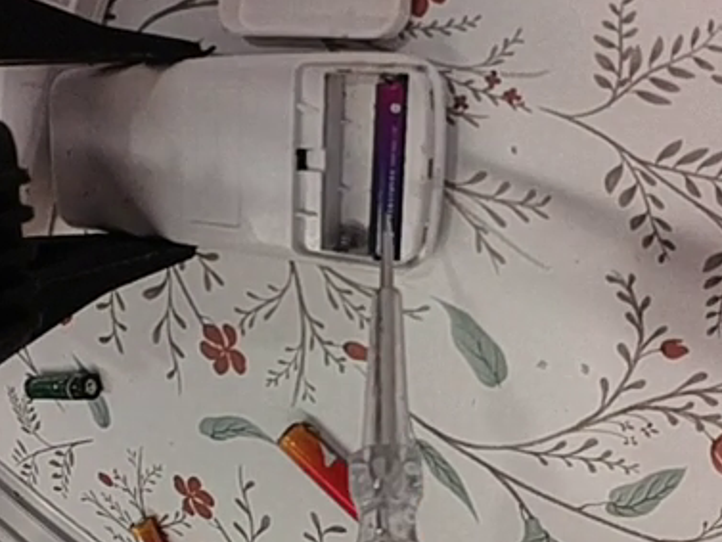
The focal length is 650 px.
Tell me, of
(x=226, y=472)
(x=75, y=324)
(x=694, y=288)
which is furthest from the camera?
(x=75, y=324)

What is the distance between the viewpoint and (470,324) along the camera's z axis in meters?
0.169

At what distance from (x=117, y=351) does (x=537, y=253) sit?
15.3 cm

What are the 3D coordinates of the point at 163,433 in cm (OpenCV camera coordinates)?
(-7.2, 5.8, 22.5)

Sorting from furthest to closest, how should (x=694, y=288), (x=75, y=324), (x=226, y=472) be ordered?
(x=75, y=324) → (x=226, y=472) → (x=694, y=288)

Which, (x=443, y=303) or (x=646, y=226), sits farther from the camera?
(x=443, y=303)

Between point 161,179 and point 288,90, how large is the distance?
48mm

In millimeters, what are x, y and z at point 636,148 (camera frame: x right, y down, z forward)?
(64, -30, 143)

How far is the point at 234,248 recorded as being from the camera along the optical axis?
0.176 m

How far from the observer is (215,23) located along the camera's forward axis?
0.186 m

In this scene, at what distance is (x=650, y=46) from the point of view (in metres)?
0.137

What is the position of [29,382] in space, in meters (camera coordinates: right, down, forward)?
(-0.138, 0.044, 0.246)

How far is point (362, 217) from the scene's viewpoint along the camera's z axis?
0.556 feet

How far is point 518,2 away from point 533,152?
0.038m

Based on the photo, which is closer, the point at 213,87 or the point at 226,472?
the point at 213,87

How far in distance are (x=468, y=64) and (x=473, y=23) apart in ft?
0.034

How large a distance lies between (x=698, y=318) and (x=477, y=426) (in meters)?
0.066

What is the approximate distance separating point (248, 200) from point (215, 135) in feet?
0.065

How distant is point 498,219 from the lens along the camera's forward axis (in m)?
0.161

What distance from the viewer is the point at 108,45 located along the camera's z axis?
154mm

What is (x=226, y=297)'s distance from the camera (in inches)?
7.90

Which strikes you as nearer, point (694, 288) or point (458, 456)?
point (694, 288)

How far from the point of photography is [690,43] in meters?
0.133
